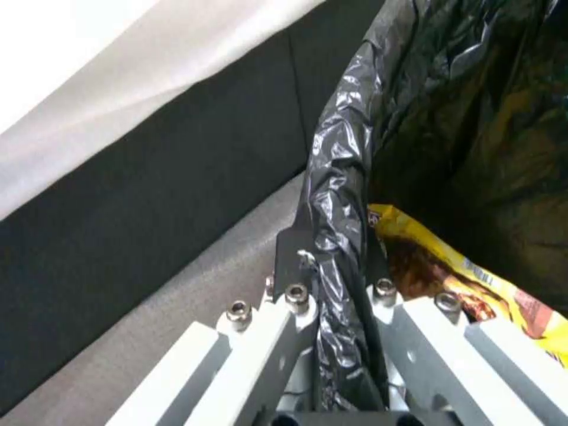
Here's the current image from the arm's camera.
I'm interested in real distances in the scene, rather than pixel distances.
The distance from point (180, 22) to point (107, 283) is 18.3 centimetres.
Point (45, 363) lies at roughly 26.0 centimetres from the camera.
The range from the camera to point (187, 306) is 30.9 centimetres.
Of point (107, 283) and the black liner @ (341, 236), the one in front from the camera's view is the black liner @ (341, 236).
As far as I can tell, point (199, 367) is 7.9 centimetres from the camera.
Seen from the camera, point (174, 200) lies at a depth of 26.0 centimetres.
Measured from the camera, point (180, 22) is 18.3 centimetres away.
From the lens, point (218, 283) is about 31.3 centimetres away.
